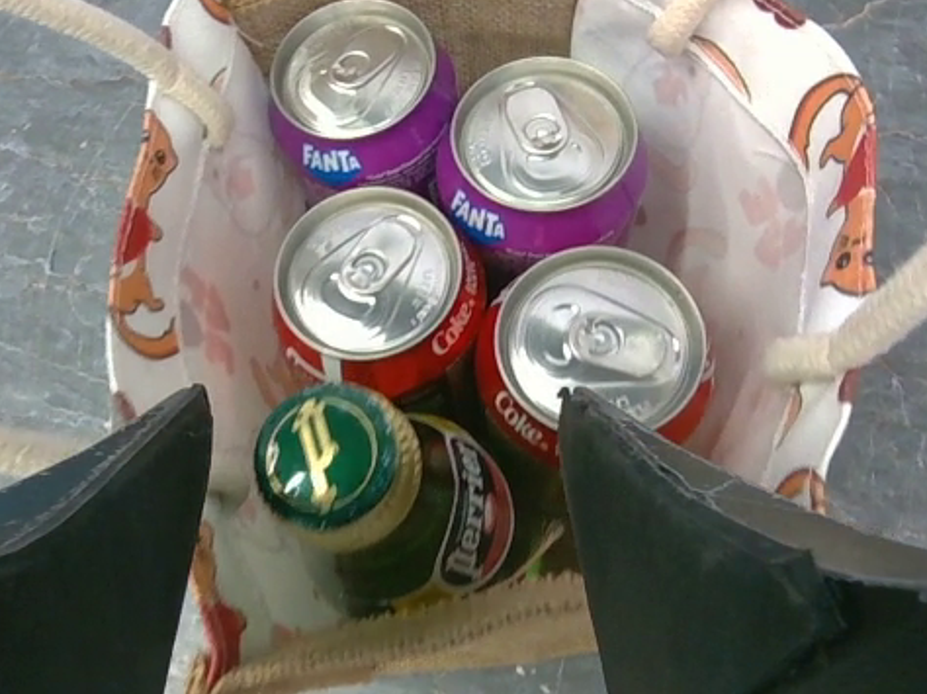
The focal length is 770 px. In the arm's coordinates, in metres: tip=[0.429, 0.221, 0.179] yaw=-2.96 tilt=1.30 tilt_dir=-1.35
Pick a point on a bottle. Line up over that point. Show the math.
Bottle: at (388, 489)
Spot straight below the gripper: (381, 411)
Error right in the image ~ 0.004 m
Error up in the image ~ -0.019 m
Image right, in the arm's axes = (cos(yaw), sin(yaw)) = (cos(-2.96), sin(-2.96)) = (-0.984, -0.181)
Image up, in the arm's axes = (-sin(yaw), cos(yaw)) = (0.181, -0.984)
Move = error right * image right + error up * image up = 0.004 * (-0.984, -0.181) + (-0.019) * (0.181, -0.984) = (-0.007, 0.018) m
Goal = tip + move = (0.429, 0.221) + (-0.007, 0.018) = (0.422, 0.239) m
Length of the move = sqrt((-0.007)**2 + 0.018**2) = 0.019 m
Lined up before moving (within 0.02 m)? 0.019 < 0.02, so yes
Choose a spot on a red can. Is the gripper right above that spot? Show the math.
Red can: at (380, 288)
Spot straight below the gripper: (381, 411)
Error right in the image ~ -0.008 m
Error up in the image ~ 0.051 m
Image right, in the arm's axes = (cos(yaw), sin(yaw)) = (cos(-2.96), sin(-2.96)) = (-0.984, -0.181)
Image up, in the arm's axes = (-sin(yaw), cos(yaw)) = (0.181, -0.984)
Move = error right * image right + error up * image up = -0.008 * (-0.984, -0.181) + 0.051 * (0.181, -0.984) = (0.017, -0.049) m
Goal = tip + move = (0.429, 0.221) + (0.017, -0.049) = (0.446, 0.172) m
Length of the move = sqrt(0.017**2 + (-0.049)**2) = 0.052 m
Lined up (within 0.02 m)? 0.052 >= 0.02, so no
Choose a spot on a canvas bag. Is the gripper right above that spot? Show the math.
Canvas bag: at (753, 106)
Spot straight below the gripper: (381, 411)
Error right in the image ~ 0.099 m
Error up in the image ~ 0.098 m
Image right, in the arm's axes = (cos(yaw), sin(yaw)) = (cos(-2.96), sin(-2.96)) = (-0.984, -0.181)
Image up, in the arm's axes = (-sin(yaw), cos(yaw)) = (0.181, -0.984)
Move = error right * image right + error up * image up = 0.099 * (-0.984, -0.181) + 0.098 * (0.181, -0.984) = (-0.080, -0.114) m
Goal = tip + move = (0.429, 0.221) + (-0.080, -0.114) = (0.349, 0.107) m
Length of the move = sqrt((-0.080)**2 + (-0.114)**2) = 0.139 m
Lined up (within 0.02 m)? 0.139 >= 0.02, so no
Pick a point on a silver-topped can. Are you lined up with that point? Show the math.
Silver-topped can: at (362, 83)
Spot straight below the gripper: (381, 411)
Error right in the image ~ -0.014 m
Error up in the image ~ 0.124 m
Image right, in the arm's axes = (cos(yaw), sin(yaw)) = (cos(-2.96), sin(-2.96)) = (-0.984, -0.181)
Image up, in the arm's axes = (-sin(yaw), cos(yaw)) = (0.181, -0.984)
Move = error right * image right + error up * image up = -0.014 * (-0.984, -0.181) + 0.124 * (0.181, -0.984) = (0.036, -0.119) m
Goal = tip + move = (0.429, 0.221) + (0.036, -0.119) = (0.465, 0.102) m
Length of the move = sqrt(0.036**2 + (-0.119)**2) = 0.124 m
Lined up (within 0.02 m)? 0.124 >= 0.02, so no
